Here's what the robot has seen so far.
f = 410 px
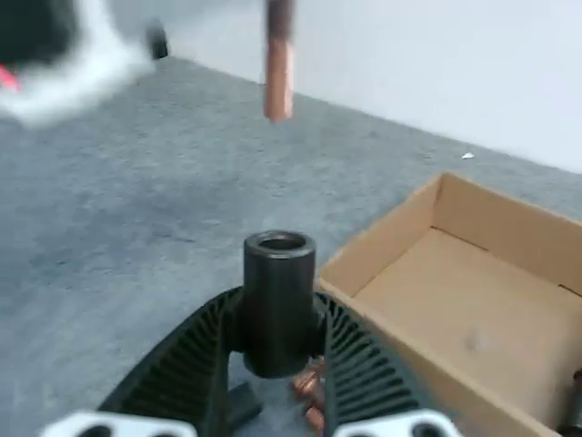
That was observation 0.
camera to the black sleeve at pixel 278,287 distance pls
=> 109 millimeters
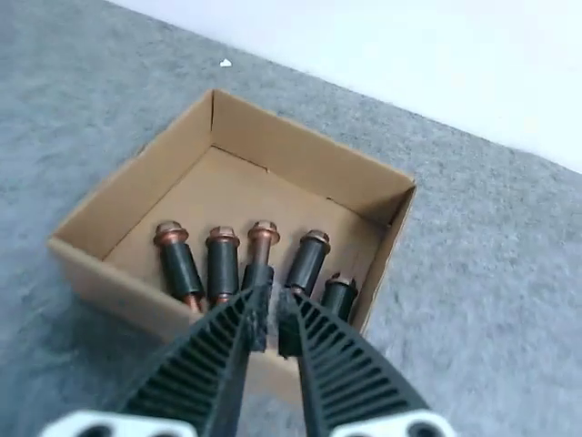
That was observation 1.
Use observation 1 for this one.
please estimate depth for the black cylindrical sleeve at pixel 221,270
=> 237 millimeters
